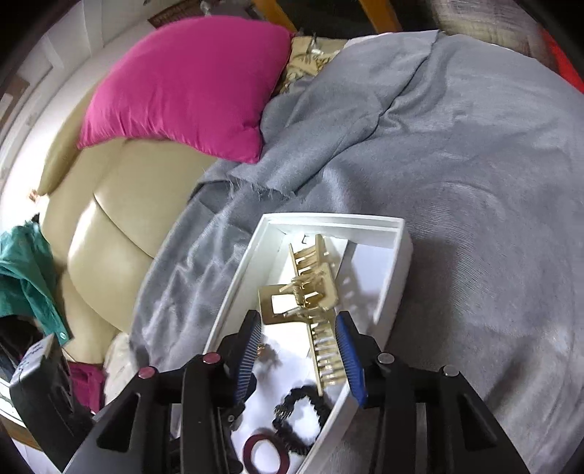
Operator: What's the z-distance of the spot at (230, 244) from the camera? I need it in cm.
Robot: 29.2
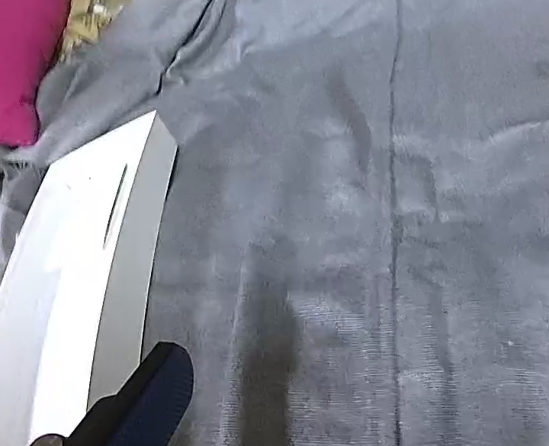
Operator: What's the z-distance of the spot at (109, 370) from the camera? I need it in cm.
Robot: 24.5
